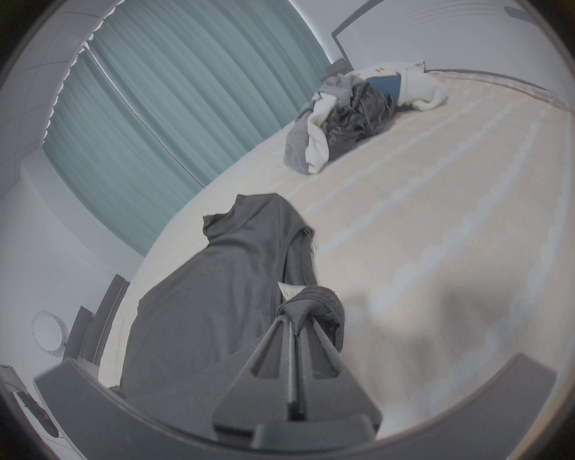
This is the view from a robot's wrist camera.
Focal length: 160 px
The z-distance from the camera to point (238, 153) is 144.8 centimetres.
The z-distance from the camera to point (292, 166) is 34.0 centimetres.
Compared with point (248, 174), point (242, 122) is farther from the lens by 69.2 centimetres.
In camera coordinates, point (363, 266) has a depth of 13.5 centimetres.
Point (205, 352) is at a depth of 15.9 centimetres.
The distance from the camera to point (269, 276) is 18.5 centimetres.
